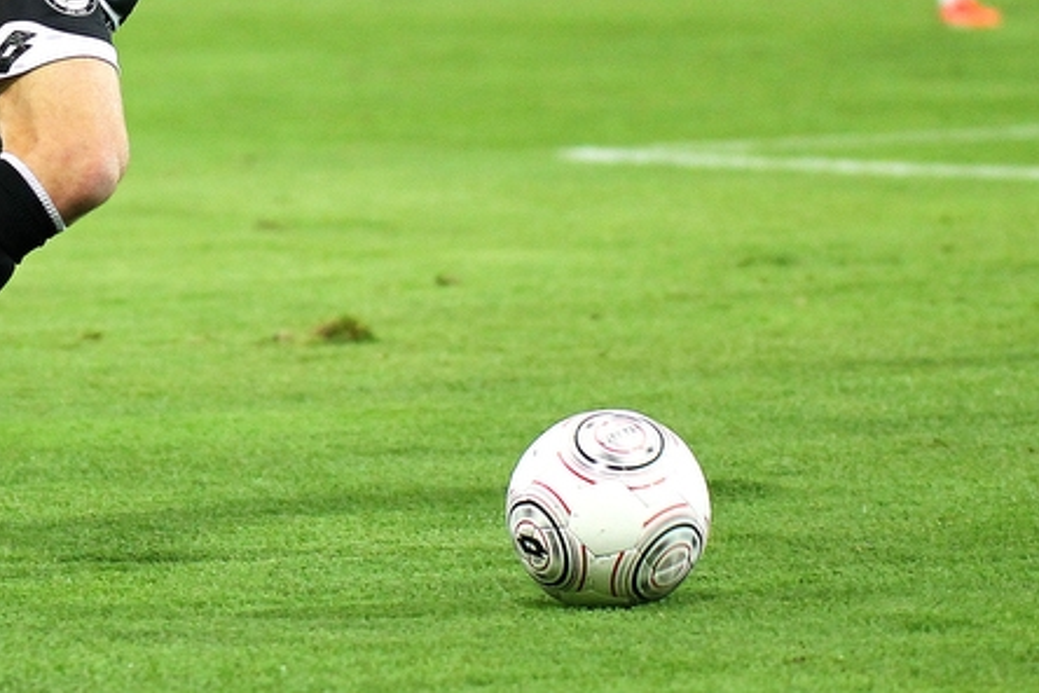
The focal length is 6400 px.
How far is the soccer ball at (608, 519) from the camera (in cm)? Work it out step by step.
Opposite edges: (506, 506), (710, 506)
Actual span: about 29.1 cm
Apparent span = 710 - 506 = 204 px
Depth = focal length * actual span / apparent span = 6400 * 29.1 / 204 = 912.9 cm
